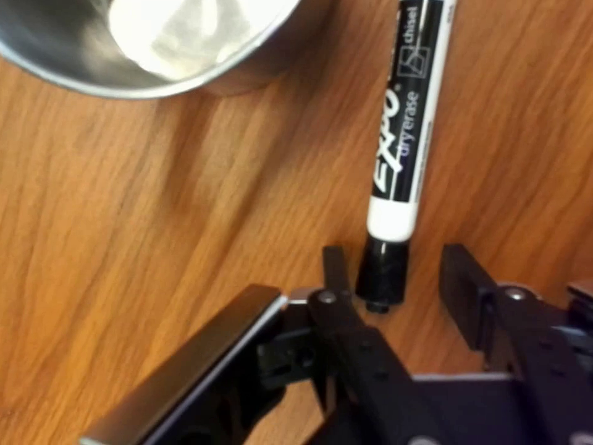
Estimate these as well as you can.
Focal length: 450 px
Estimate the real-world distance between the point at (33, 33) and the marker at (409, 105). No need to be exact. Reply in plain English.
Straight-line distance, the point at (33, 33) to the marker at (409, 105): 11 centimetres.

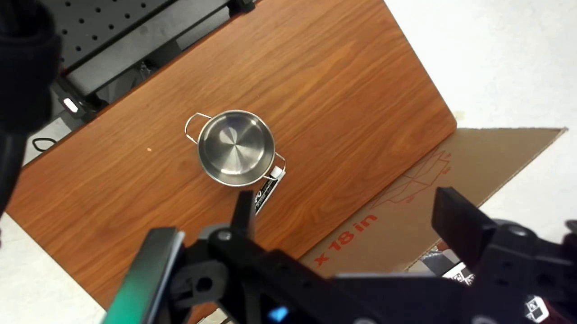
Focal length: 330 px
Estimate the real-world distance between the pot at (236, 146) and the point at (434, 193). No need to be exact. Reply in plain English.
Straight-line distance, the pot at (236, 146) to the point at (434, 193): 27 centimetres.

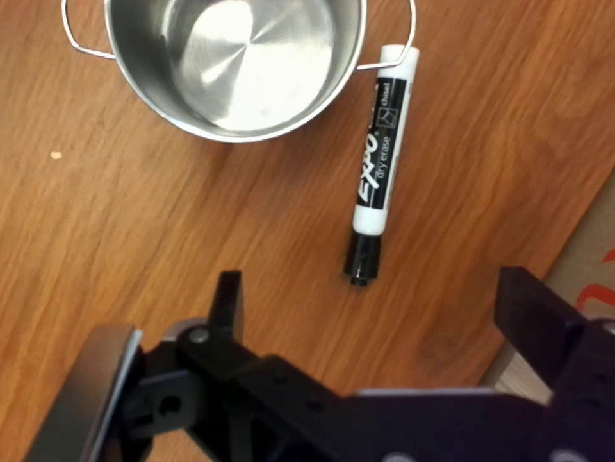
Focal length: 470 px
Estimate the real-world distance between the silver pot at (259, 95) and the marker at (385, 147). No need to be exact. Reply in plain English.
Straight-line distance, the silver pot at (259, 95) to the marker at (385, 147): 7 centimetres.

